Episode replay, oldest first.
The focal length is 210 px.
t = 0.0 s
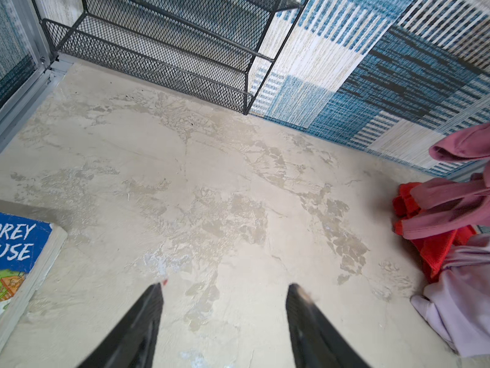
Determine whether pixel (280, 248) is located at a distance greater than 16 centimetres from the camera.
yep
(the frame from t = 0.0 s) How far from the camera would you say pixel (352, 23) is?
I'd say 40.1 centimetres.
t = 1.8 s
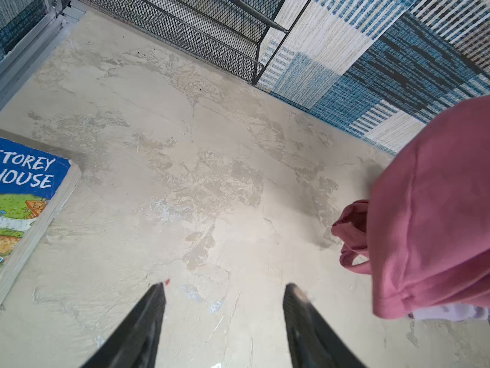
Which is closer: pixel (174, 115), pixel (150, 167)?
Pixel (150, 167) is nearer.
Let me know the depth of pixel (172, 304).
It's roughly 27.6 centimetres from the lens.
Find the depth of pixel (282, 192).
Around 44.0 centimetres.
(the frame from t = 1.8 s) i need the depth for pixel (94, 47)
I'd estimate 35.8 centimetres.
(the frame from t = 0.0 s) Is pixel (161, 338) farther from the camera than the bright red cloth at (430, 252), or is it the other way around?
The bright red cloth at (430, 252) is farther.
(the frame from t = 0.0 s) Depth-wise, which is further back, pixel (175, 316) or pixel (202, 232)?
Pixel (202, 232) is the farther one.
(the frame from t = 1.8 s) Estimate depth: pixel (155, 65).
Close to 40.9 centimetres.
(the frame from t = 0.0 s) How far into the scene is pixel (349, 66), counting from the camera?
Close to 46.6 centimetres.
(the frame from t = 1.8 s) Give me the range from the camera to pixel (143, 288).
About 26.6 centimetres.
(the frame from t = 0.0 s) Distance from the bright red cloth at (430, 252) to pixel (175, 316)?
Looks like 50.6 centimetres.
